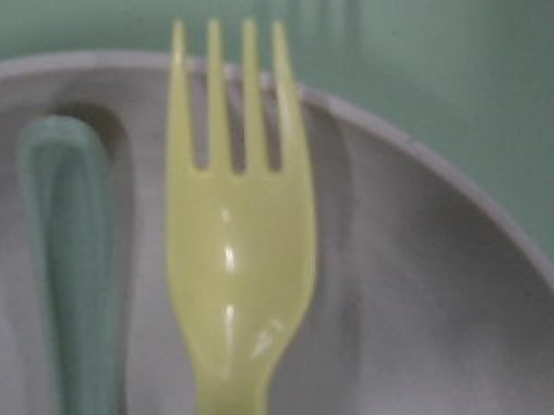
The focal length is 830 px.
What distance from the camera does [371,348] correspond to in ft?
0.579

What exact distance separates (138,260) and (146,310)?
1.1cm

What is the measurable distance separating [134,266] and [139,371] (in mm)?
22

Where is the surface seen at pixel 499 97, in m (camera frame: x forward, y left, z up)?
(0.178, -0.045, 0.022)

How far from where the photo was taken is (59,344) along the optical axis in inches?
6.38

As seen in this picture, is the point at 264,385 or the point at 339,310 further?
the point at 339,310

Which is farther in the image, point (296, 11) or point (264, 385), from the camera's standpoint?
point (296, 11)

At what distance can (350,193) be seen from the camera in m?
0.168

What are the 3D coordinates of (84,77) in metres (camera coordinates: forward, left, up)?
(0.147, 0.034, 0.023)

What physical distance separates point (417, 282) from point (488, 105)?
0.039 m

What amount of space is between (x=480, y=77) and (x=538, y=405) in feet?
0.233

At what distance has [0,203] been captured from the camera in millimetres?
158

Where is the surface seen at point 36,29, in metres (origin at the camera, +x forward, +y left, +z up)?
(0.160, 0.047, 0.035)

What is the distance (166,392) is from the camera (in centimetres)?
17.0

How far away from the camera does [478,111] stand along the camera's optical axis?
0.177 metres

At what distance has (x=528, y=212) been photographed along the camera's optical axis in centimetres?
18.1

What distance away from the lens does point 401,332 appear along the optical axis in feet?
0.578

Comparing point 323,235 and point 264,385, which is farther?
point 323,235

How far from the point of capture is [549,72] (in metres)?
0.179

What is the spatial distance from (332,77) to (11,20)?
2.54 inches

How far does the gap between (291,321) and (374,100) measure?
0.051 metres
